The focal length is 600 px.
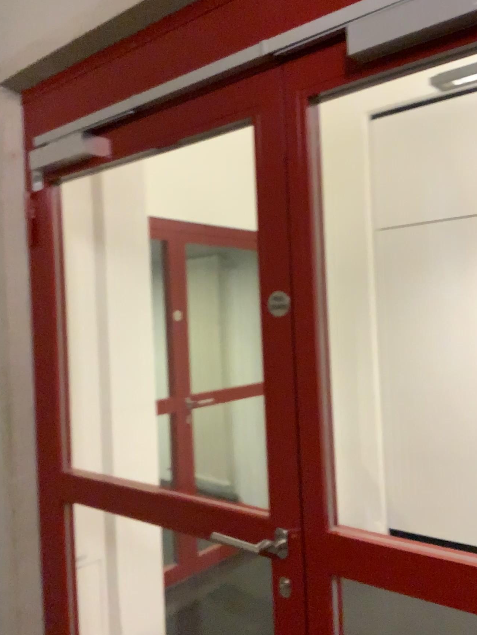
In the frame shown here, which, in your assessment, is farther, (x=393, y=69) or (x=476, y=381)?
(x=476, y=381)

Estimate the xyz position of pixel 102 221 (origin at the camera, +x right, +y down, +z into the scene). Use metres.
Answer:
(-0.57, -0.40, 2.48)

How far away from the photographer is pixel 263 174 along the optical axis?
138 cm

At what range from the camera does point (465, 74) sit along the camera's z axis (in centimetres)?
286

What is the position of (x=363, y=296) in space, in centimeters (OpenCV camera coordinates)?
(88, -15, 419)

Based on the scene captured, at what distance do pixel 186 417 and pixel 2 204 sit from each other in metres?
1.44

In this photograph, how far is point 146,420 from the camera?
2716 millimetres

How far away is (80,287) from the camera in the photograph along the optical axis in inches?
95.3

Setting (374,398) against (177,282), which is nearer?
(177,282)

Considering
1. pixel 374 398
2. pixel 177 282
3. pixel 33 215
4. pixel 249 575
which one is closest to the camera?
pixel 33 215

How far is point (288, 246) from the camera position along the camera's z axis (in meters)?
1.37

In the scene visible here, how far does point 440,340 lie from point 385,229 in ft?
2.77

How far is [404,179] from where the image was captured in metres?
3.99

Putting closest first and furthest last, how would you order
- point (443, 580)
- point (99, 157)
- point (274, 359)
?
point (443, 580) < point (274, 359) < point (99, 157)

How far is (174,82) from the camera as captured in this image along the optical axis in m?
1.53

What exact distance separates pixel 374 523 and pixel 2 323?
314cm

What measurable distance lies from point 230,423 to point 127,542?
2260 millimetres

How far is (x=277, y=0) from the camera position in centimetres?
133

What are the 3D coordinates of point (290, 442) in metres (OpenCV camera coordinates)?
(0.12, 0.29, 1.36)

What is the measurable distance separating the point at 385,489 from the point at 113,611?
2.30m

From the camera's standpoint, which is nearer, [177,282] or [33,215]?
[33,215]

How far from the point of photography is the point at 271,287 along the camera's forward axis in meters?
1.37

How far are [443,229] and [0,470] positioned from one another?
298 cm
